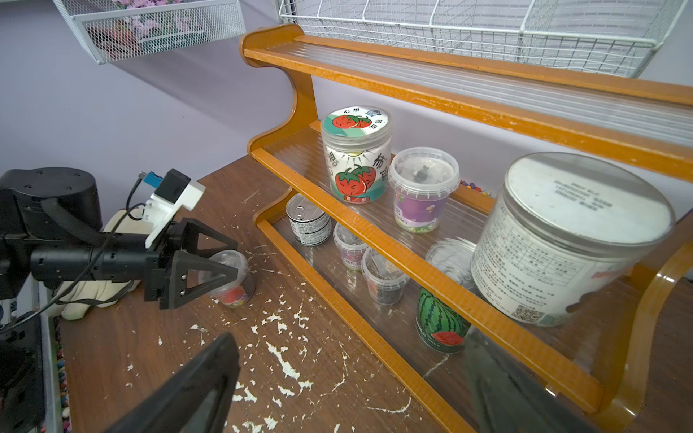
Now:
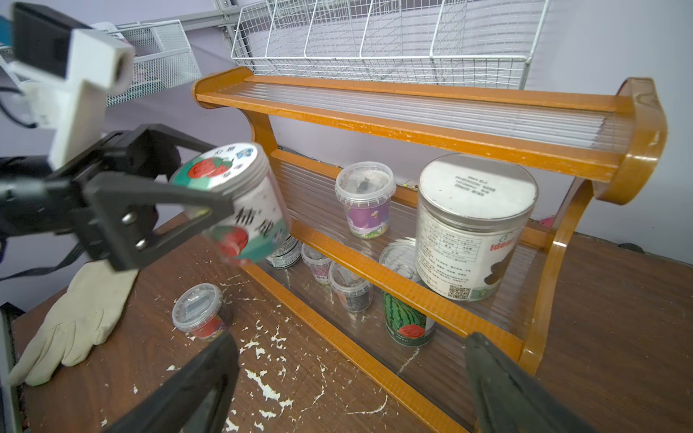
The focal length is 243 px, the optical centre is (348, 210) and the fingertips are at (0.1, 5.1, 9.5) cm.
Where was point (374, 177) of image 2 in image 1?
[434, 166]
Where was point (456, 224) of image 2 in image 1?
[558, 241]
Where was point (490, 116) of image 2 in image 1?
[608, 109]
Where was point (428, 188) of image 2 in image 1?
[520, 190]
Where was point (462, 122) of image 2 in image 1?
[575, 114]
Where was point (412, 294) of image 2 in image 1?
[468, 305]
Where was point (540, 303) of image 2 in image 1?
[635, 346]
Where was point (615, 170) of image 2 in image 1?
out of view
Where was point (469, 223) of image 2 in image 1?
[577, 243]
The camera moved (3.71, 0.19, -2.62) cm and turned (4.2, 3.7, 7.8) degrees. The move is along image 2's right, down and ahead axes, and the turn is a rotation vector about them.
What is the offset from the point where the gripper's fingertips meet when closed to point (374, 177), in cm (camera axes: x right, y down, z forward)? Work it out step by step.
Match in image 1: (434, 166)
Lens distortion: small
With the camera's turn undone = (434, 166) rotated by (-4.2, -3.7, -7.8) degrees = (411, 175)
Disparity in x = 411 - 374 = 37 px
Pixels from centre = 411 - 348 = 63 px
Depth = (focal length * move right - pixels from centre * move ahead) / disparity = (243 * 3.71 - 63 * (-2.62)) / 37 = (901.53 - (-165.06)) / 37 = 1066.59 / 37 = 28.8 cm
Right of the camera ~ 3.1 cm
Down from the camera ~ -3.7 cm
From the fingertips = (right, down, depth) - fingertips = (3.1, -3.7, 28.8) - (0.1, 5.1, 9.5) = (3.0, -8.8, 19.3) cm
Would closing now pinch that exact spot? no
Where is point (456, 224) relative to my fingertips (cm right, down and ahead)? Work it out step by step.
Match in image 1: (558, 241)
Lens distortion: small
With the camera's turn undone = (558, 241) rotated by (-4.2, -3.7, -7.8) degrees = (537, 231)
Disparity in x = 537 - 456 = 81 px
Pixels from centre = 537 - 348 = 189 px
Depth = (focal length * move right - pixels from centre * move ahead) / disparity = (243 * 3.71 - 189 * (-2.62)) / 81 = (901.53 - (-495.18)) / 81 = 1396.71 / 81 = 17.2 cm
Right of the camera = (x - centre x) * depth / focal length = (456 - 348) * 17.2 / 243 = 7.6 cm
Down from the camera = (y - centre y) * depth / focal length = (224 - 210) * 17.2 / 243 = 1.0 cm
From the fingertips = (right, down, depth) - fingertips = (7.6, 1.0, 17.2) - (0.1, 5.1, 9.5) = (7.5, -4.1, 7.7) cm
Would closing now pinch that exact spot? no
